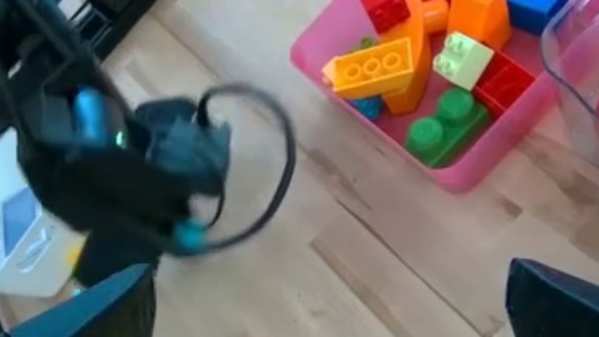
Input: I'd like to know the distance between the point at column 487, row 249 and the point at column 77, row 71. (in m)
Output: 0.300 m
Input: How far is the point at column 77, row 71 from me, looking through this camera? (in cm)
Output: 31.4 cm
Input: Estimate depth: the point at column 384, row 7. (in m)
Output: 0.430 m
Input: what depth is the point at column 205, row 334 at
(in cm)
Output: 45.1 cm
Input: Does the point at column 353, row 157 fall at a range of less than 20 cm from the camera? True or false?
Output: false
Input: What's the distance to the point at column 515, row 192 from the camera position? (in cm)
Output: 38.2 cm
